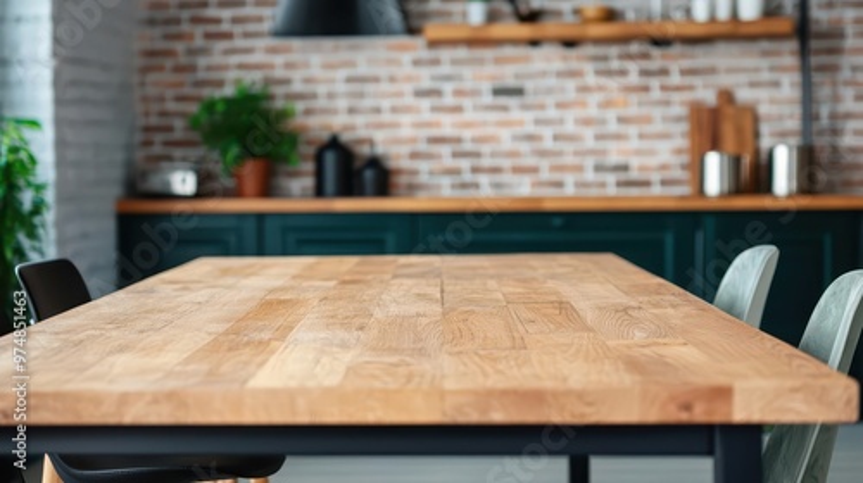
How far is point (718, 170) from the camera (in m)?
5.46
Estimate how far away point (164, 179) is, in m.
5.52
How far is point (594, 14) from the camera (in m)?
5.61
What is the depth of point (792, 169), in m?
5.48
